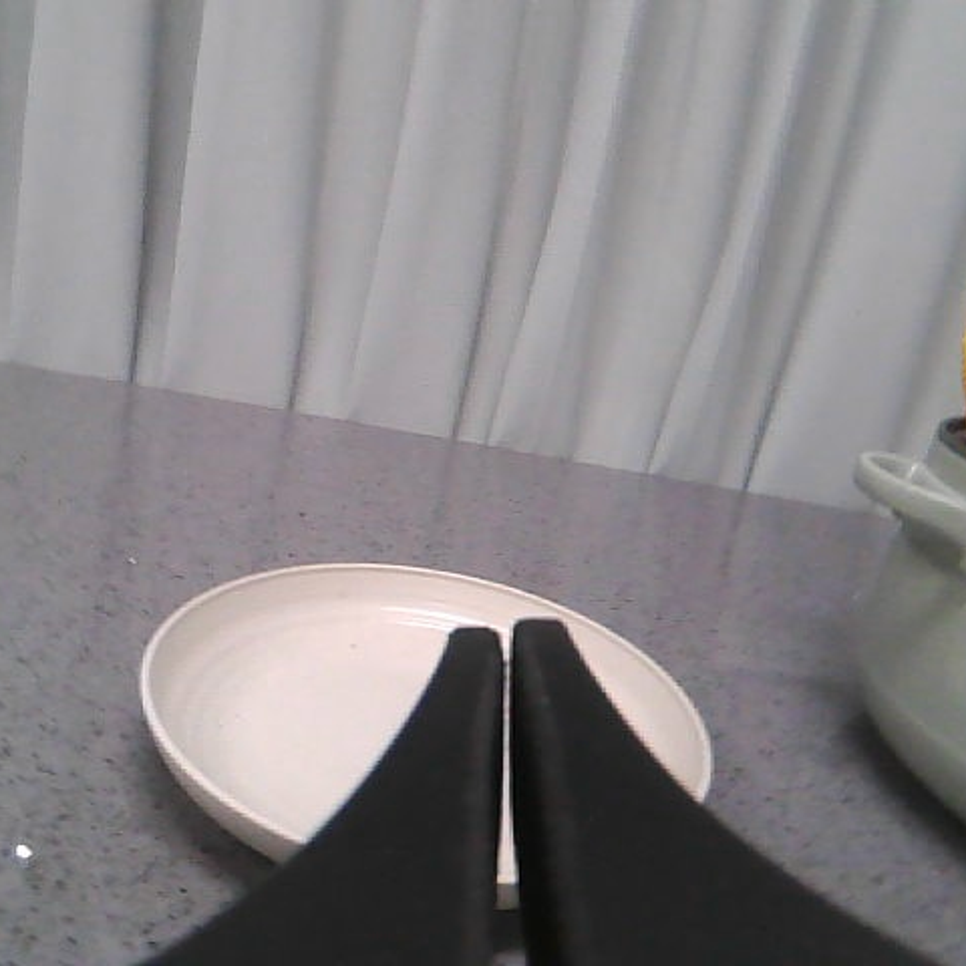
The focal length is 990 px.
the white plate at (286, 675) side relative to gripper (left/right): left
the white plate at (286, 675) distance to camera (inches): 15
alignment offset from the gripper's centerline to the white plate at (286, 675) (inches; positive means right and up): -3, -6
